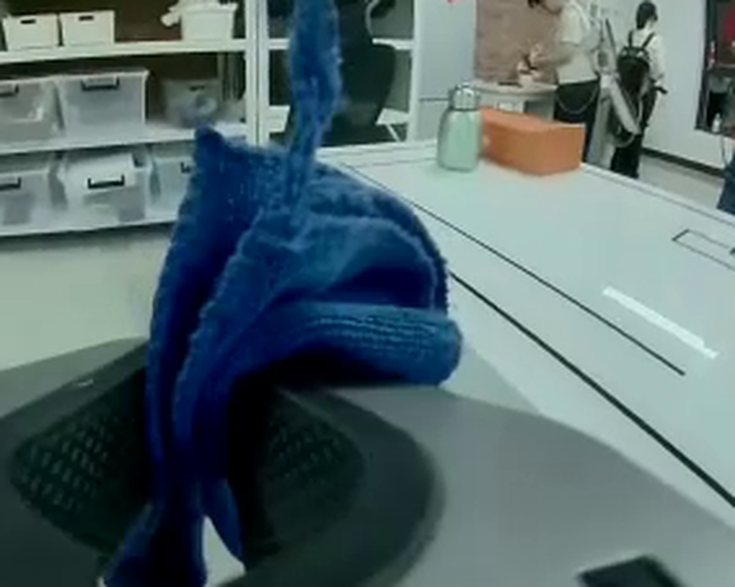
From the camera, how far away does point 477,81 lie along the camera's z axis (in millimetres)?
2940

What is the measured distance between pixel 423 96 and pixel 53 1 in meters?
2.33

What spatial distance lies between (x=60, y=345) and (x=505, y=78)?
393.9cm

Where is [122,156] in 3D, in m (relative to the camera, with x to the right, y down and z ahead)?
(-1.133, -0.603, 1.531)

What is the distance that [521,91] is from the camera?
2.84 m

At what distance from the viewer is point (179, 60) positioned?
1.83 metres

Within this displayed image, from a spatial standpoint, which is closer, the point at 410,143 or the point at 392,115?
the point at 410,143

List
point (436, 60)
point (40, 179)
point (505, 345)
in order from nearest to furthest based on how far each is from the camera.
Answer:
point (505, 345) → point (40, 179) → point (436, 60)

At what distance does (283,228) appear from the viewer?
71mm

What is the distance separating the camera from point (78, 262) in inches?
60.85

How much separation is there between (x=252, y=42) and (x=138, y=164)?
32.24 inches

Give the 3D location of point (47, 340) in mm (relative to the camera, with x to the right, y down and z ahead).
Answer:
(-1127, 267, 1188)

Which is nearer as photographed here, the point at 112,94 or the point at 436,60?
the point at 112,94

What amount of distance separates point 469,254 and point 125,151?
184.3 centimetres

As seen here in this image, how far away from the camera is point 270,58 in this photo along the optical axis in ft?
5.78

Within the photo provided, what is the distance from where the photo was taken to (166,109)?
5.022ft

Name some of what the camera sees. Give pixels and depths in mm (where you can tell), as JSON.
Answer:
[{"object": "cloth", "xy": [270, 267], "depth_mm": 72}, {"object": "table", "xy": [676, 316]}, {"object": "container", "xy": [459, 133], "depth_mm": 656}]

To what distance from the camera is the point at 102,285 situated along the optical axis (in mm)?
1479
